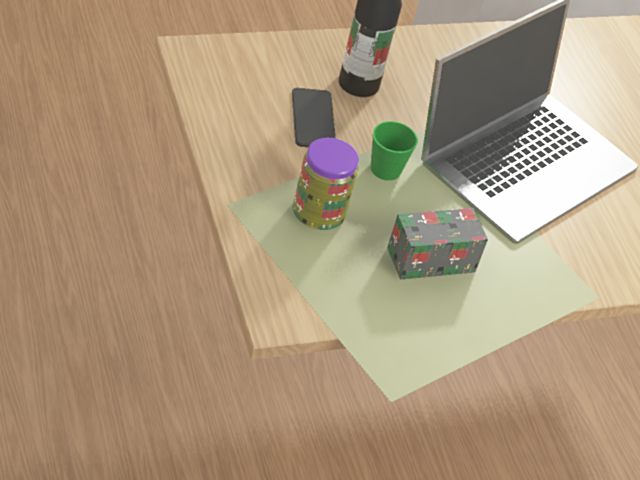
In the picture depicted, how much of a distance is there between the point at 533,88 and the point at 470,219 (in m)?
0.412

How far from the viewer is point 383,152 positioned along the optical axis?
2302mm

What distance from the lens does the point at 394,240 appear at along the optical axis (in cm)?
221.4

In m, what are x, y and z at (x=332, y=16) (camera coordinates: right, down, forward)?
(0.033, -0.587, 3.688)

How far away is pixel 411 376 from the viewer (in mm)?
2079

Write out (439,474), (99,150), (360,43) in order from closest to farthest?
(360,43), (439,474), (99,150)

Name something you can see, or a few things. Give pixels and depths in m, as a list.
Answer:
- box (436, 243): 2.163 m
- phone (312, 115): 2.422 m

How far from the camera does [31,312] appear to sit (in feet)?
9.355

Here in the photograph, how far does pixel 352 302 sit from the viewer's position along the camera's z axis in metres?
2.157

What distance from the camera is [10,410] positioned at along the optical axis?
2.683 metres

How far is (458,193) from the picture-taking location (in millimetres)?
2355

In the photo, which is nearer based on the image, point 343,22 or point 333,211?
point 333,211

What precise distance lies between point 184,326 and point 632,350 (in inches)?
38.59

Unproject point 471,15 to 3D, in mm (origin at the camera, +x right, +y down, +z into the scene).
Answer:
(359, -532, 3331)

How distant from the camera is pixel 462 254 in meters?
2.201

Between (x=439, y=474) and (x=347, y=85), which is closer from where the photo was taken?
(x=347, y=85)

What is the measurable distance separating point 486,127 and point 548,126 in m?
0.120

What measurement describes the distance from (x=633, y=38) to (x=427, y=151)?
2.048 ft
